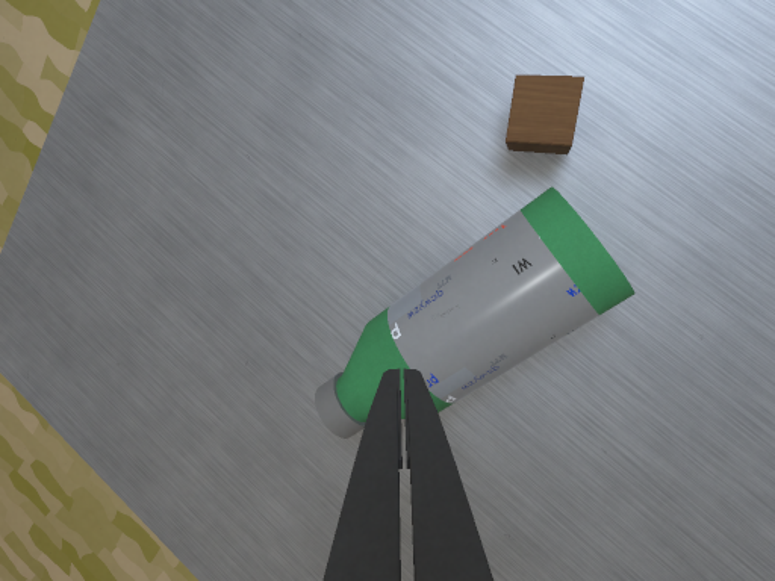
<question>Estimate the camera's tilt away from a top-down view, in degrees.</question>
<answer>20 deg.</answer>
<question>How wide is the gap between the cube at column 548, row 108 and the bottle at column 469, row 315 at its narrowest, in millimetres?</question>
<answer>16 millimeters.</answer>
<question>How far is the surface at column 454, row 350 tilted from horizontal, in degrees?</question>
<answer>8 deg.</answer>
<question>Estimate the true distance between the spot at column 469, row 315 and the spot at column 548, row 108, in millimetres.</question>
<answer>89 millimeters.</answer>
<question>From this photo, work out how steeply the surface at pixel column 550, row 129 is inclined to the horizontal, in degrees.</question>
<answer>0 deg.</answer>
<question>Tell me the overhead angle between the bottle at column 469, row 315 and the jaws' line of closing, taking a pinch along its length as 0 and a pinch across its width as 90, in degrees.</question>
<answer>36 deg.</answer>
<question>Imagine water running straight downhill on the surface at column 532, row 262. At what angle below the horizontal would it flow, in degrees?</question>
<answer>17 deg.</answer>
